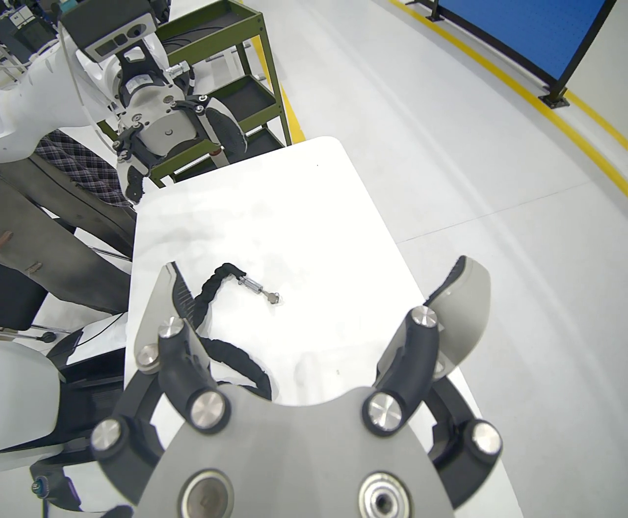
The actual distance between pixel [380, 285] and the green shelf cart near [252, 101] is close to 1.111 metres.
Relative to the camera, the green shelf cart near [252, 101] sits at a depth of 1.120 metres.
The Euclidean distance from pixel [235, 104] to the key near [274, 297] measures 1.092 metres.
The picture puts the key near [274, 297] at a depth of 0.460 metres.
In this image, the depth of pixel [141, 379] is roughly 0.077 metres.
